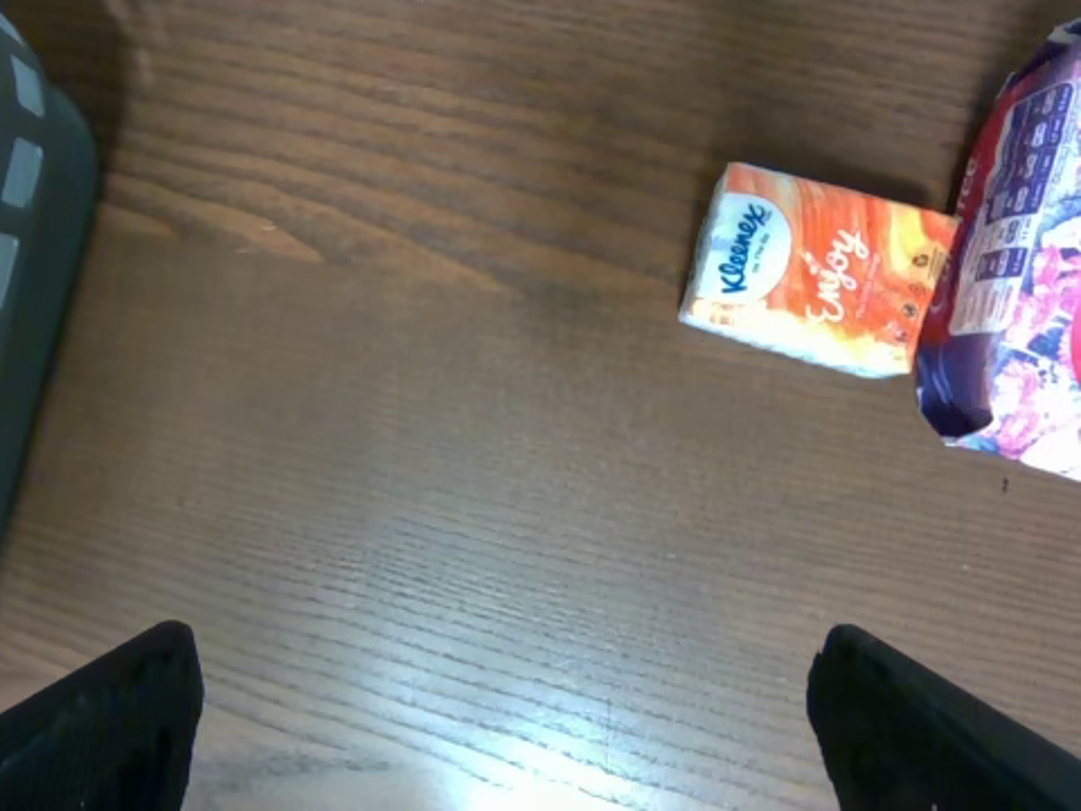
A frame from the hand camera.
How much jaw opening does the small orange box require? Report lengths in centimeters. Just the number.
7.3

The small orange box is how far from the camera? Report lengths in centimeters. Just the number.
23.0

